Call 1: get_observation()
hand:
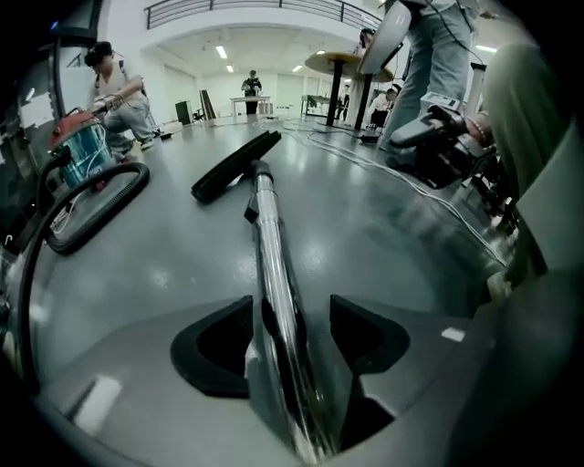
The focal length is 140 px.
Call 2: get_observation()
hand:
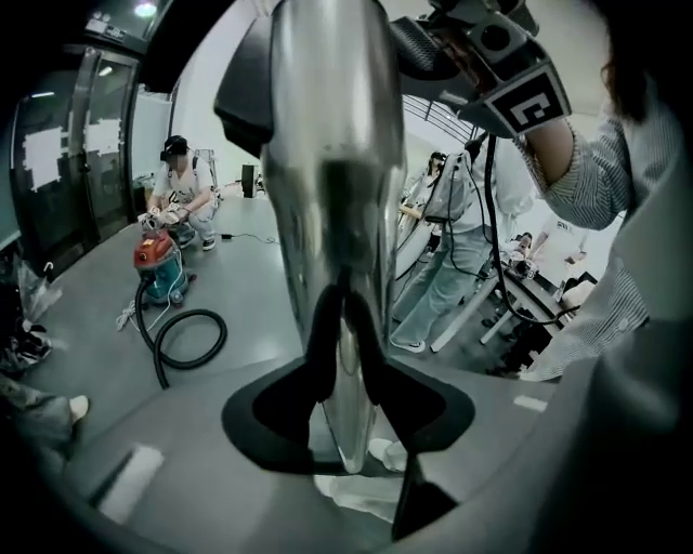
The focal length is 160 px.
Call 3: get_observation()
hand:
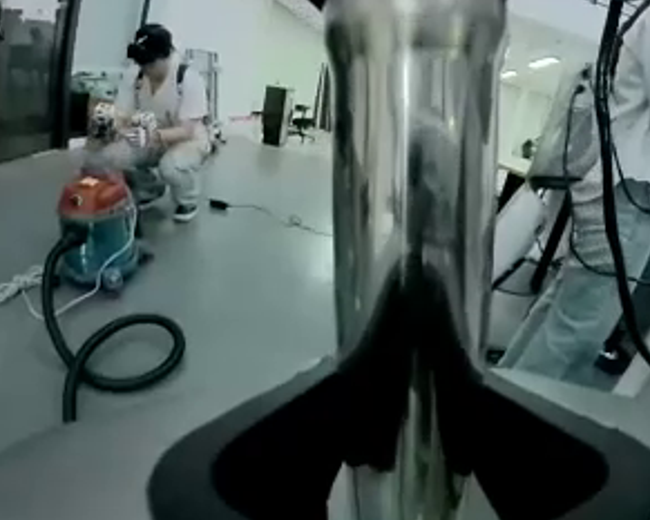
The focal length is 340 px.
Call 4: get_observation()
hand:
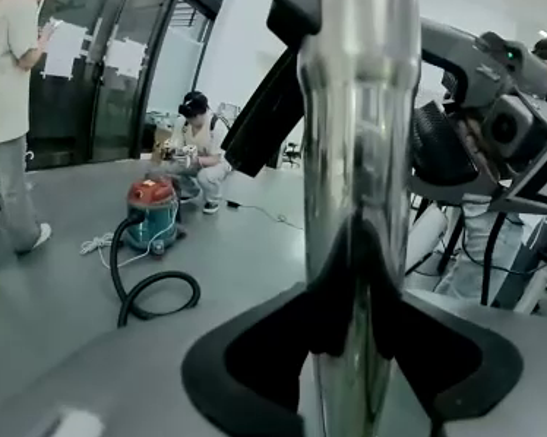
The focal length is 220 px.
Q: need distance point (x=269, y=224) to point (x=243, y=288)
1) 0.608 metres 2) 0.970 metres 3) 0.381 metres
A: 2
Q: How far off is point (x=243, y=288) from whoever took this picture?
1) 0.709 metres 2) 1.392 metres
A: 2
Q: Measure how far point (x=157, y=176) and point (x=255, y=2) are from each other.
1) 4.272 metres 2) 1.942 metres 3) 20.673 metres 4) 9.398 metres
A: 1
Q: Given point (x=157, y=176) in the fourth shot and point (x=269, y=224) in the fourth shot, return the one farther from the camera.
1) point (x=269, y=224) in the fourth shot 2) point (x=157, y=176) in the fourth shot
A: 1
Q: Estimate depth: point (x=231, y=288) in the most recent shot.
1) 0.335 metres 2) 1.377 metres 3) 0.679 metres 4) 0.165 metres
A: 2
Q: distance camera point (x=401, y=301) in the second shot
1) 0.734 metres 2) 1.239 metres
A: 2
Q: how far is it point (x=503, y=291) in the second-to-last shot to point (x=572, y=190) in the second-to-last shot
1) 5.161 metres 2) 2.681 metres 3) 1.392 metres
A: 3
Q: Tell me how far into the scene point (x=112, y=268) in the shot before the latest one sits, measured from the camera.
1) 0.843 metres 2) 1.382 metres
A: 2
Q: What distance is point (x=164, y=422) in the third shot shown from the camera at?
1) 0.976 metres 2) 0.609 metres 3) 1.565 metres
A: 1
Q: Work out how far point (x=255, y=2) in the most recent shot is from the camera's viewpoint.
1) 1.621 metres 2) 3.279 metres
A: 2
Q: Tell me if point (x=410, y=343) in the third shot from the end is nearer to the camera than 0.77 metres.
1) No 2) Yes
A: 1
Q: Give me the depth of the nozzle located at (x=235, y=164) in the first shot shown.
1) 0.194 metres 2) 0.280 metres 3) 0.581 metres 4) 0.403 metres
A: 2
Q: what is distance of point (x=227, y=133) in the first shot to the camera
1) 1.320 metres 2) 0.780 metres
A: 2
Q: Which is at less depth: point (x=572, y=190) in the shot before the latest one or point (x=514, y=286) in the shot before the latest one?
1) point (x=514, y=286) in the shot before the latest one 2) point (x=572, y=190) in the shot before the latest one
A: 2
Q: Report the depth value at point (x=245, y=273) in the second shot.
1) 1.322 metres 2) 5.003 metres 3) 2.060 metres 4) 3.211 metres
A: 1
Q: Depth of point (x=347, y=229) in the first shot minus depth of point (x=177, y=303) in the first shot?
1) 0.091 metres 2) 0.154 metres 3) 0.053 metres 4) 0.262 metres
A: 1
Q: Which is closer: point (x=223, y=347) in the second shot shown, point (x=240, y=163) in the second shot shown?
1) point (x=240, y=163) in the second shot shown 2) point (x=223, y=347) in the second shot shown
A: 2
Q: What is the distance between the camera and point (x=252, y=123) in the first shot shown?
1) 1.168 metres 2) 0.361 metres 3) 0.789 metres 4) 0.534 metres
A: 1
